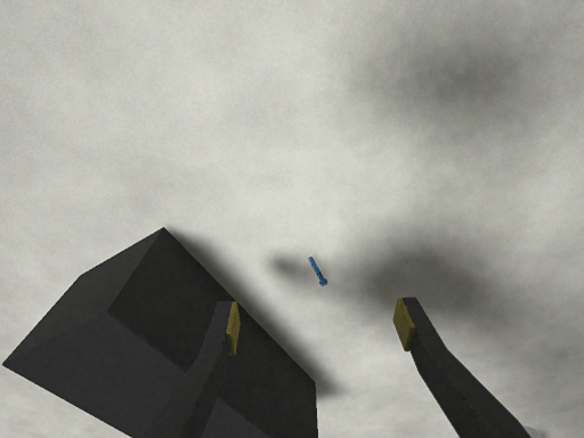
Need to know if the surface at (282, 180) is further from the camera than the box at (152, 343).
Yes.
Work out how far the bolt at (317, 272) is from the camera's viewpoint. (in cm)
That's 18.9 centimeters.
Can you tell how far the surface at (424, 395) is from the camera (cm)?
Maybe 26.5 centimeters.
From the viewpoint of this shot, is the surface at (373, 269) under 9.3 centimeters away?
No.
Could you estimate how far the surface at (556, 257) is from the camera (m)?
Its depth is about 0.185 meters.
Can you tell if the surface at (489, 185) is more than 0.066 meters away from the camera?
Yes.
